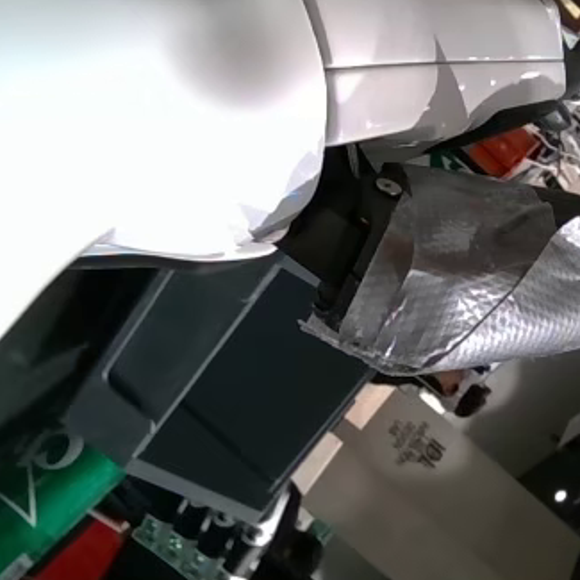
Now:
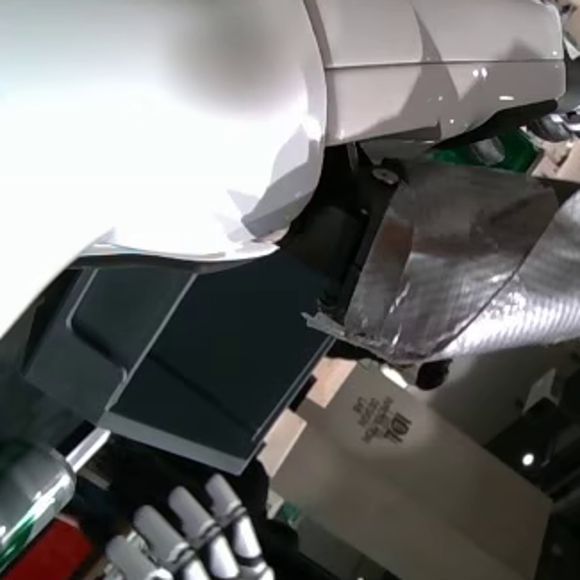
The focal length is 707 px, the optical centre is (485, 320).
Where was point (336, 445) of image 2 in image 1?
[369, 466]
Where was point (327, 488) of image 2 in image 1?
[358, 508]
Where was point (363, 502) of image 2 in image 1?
[392, 526]
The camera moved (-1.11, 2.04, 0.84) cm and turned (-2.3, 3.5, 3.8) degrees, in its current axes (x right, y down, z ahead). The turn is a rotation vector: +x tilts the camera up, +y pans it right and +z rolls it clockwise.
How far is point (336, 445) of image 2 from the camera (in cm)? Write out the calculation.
Match in image 1: (369, 466)
Lens distortion: small
Corrected for the turn = (369, 466) rotated by (2.3, -3.5, -3.8) degrees = (334, 447)
Shift in x = 334 - 336 = -2 px, too small to triangulate
Estimated depth ≈ 651.5 cm
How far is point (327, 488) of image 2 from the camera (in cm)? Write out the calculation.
Match in image 1: (358, 508)
Lens distortion: small
Corrected for the turn = (358, 508) rotated by (2.3, -3.5, -3.8) degrees = (326, 489)
Shift in x = 326 - 327 = -1 px, too small to triangulate
Estimated depth ≈ 674.1 cm
